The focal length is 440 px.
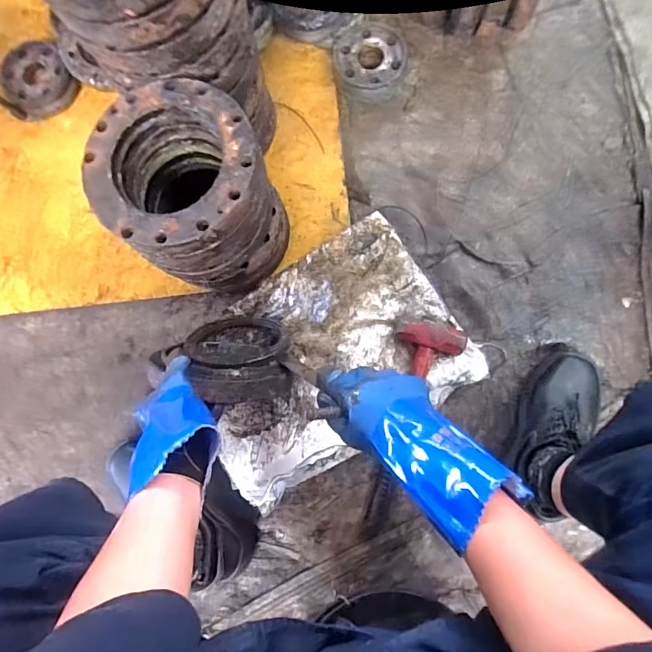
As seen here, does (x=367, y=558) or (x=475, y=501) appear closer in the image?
(x=475, y=501)

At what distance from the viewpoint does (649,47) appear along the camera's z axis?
2.536 feet

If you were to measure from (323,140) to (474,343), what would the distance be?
1.416ft

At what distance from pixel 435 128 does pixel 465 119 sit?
0.182 feet

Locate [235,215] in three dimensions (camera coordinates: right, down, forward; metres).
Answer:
(-0.102, -0.124, 0.492)

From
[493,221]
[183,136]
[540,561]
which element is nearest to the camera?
[540,561]

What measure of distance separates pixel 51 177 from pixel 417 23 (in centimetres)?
70.9

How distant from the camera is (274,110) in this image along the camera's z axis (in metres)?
0.778

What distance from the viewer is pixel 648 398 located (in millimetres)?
442

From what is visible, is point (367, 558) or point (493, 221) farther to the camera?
point (493, 221)

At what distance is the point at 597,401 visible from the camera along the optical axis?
0.650 m

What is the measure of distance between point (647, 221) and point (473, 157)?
29.9cm

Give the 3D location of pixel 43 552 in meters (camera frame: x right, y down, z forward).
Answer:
(-0.215, 0.173, 0.334)

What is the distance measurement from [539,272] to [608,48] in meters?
0.436

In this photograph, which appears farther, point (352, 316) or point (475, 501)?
point (352, 316)

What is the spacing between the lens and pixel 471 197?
0.736 m

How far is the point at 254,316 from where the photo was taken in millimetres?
727

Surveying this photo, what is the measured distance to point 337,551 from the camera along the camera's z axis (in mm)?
664

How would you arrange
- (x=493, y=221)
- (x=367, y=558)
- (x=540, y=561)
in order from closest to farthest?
(x=540, y=561)
(x=367, y=558)
(x=493, y=221)

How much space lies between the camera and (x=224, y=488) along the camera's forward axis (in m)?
0.704

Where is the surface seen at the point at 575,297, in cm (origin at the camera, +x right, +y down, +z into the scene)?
(39.9, -4.6, 70.2)

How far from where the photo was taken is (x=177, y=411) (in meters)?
0.443

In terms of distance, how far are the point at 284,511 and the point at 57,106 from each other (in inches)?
32.10
